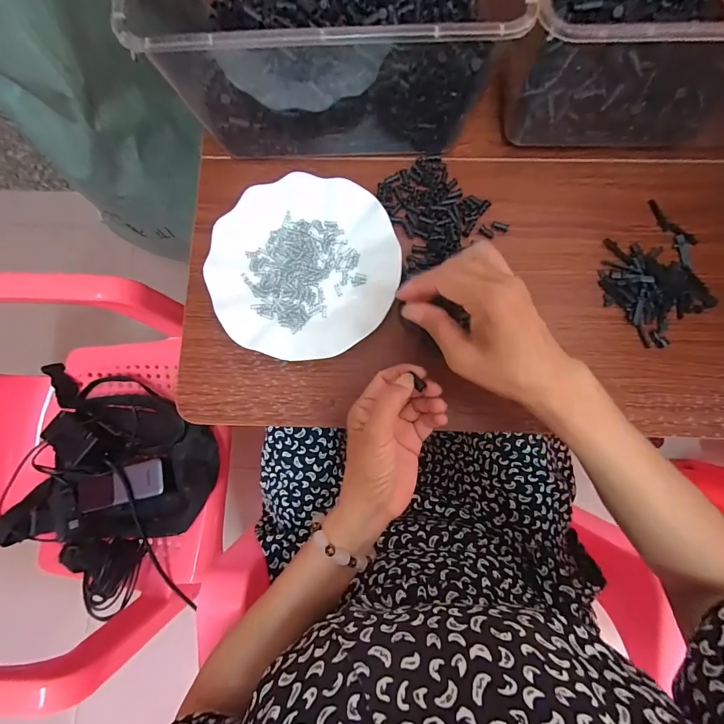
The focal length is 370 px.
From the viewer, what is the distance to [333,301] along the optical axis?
1.218ft

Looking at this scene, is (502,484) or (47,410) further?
(47,410)

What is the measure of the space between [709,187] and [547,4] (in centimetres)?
25.9

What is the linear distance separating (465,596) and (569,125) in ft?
1.481

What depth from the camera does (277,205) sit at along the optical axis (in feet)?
1.255

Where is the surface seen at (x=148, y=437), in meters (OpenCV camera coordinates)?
(-0.343, 0.122, 0.592)

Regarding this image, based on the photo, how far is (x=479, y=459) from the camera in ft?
1.555

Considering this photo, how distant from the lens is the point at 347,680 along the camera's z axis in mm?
201

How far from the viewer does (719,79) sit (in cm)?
38.1

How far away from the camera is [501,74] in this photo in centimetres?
38.2

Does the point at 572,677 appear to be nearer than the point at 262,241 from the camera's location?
Yes

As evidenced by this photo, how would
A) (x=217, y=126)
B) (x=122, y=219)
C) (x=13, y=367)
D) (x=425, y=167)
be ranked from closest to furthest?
1. (x=217, y=126)
2. (x=425, y=167)
3. (x=122, y=219)
4. (x=13, y=367)

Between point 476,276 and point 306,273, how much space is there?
187 millimetres

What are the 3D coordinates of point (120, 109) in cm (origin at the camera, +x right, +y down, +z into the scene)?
(-35.7, -37.4, 54.5)

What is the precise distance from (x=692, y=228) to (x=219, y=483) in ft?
2.235

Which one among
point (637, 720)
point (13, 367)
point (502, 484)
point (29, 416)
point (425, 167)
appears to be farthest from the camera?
point (13, 367)

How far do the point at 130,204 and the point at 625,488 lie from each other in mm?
851

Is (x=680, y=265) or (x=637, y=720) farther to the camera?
(x=680, y=265)

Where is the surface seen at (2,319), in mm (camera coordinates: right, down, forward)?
(-720, -85, 736)

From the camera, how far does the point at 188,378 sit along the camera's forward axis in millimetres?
369

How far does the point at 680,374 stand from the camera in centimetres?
35.8

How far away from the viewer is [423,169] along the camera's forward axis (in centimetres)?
39.2

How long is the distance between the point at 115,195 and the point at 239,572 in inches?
25.99
